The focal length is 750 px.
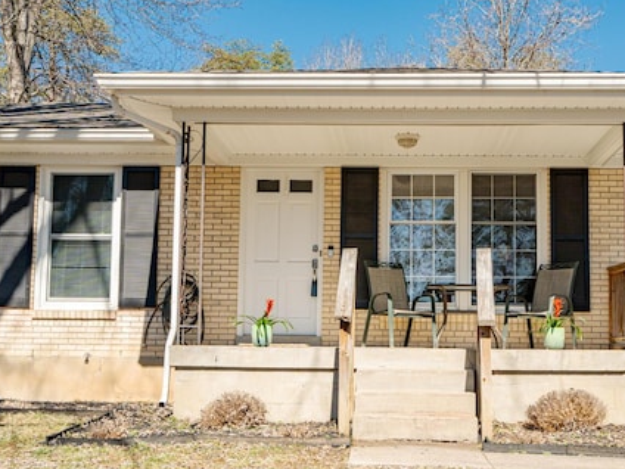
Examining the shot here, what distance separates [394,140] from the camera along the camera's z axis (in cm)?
734

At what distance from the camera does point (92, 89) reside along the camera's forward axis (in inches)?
703

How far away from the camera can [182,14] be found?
15.8 meters

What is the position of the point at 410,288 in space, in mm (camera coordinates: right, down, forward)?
(1041, 570, 7903)

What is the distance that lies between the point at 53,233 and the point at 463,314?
437cm

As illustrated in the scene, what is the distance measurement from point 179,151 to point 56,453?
110 inches

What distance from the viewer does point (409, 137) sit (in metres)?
7.13

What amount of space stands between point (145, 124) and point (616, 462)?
475cm

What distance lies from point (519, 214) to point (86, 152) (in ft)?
14.9

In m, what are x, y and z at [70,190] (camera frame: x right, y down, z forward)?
(-2.56, -0.46, 8.18)

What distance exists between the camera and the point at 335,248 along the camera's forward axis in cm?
788

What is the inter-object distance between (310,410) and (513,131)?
3.07 meters

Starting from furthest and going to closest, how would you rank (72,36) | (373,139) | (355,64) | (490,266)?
1. (355,64)
2. (72,36)
3. (373,139)
4. (490,266)

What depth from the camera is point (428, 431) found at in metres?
5.32

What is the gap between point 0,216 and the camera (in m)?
8.05

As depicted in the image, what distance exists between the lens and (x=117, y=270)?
7.94m

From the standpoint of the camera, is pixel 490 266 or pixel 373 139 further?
pixel 373 139

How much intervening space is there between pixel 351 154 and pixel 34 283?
354cm

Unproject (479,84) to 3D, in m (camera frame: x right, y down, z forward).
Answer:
(1.31, -1.17, 5.87)

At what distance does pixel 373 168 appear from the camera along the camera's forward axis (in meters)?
7.91

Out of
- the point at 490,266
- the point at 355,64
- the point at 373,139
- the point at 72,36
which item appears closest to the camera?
the point at 490,266

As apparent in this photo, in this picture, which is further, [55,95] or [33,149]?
[55,95]

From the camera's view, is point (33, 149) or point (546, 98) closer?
point (546, 98)
